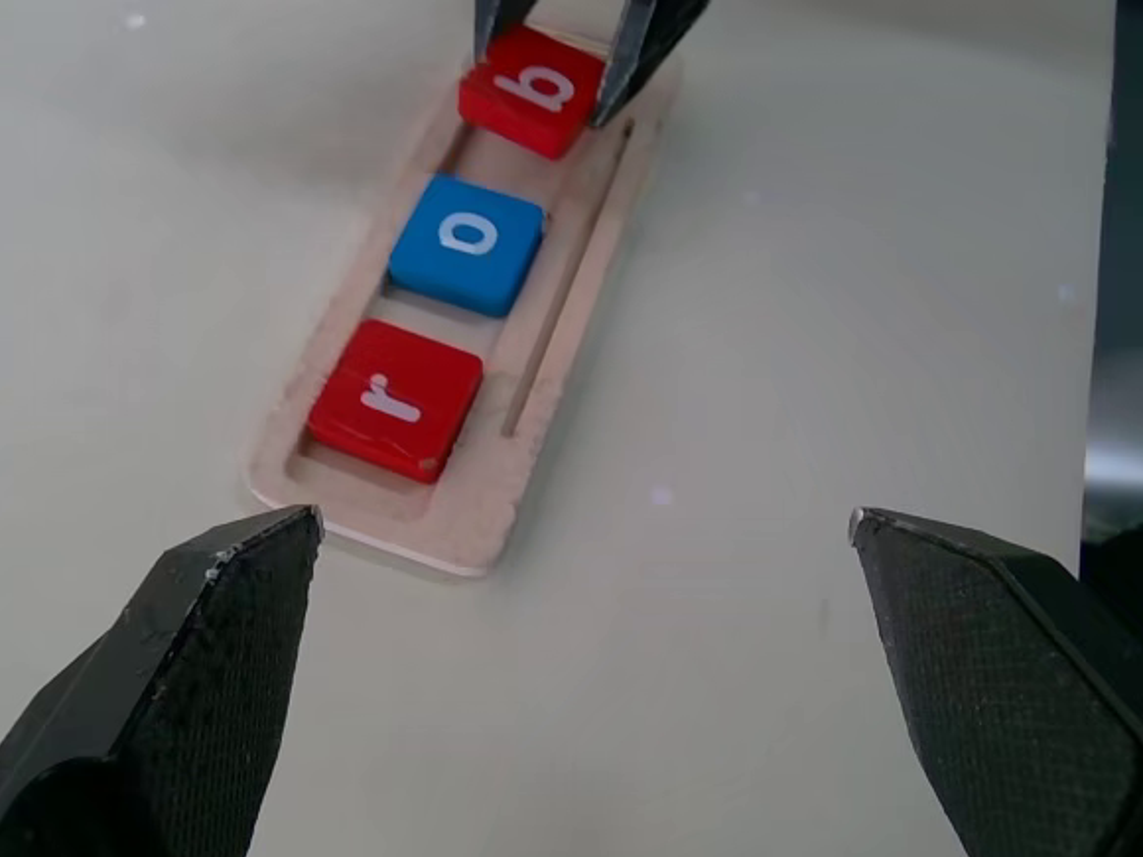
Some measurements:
Does the width of the red block at <529, 93> exceed 20 mm? Format: JSON Answer: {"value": true}
So how far away from us is the red block at <529, 93> in this picture, in mm? Format: JSON Answer: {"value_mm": 192}
